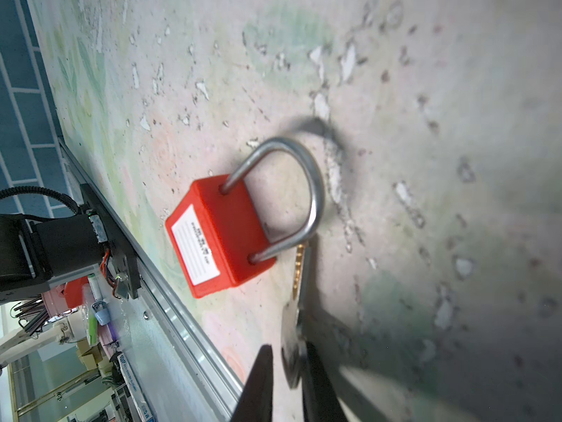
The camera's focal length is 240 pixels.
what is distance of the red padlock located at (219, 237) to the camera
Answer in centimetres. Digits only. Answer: 8.5
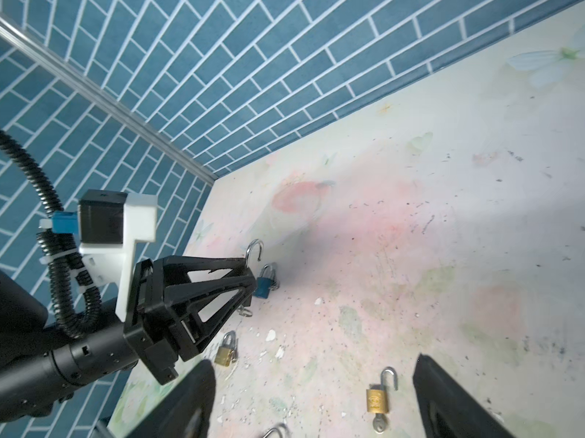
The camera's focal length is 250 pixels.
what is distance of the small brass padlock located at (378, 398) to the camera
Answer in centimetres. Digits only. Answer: 25.0
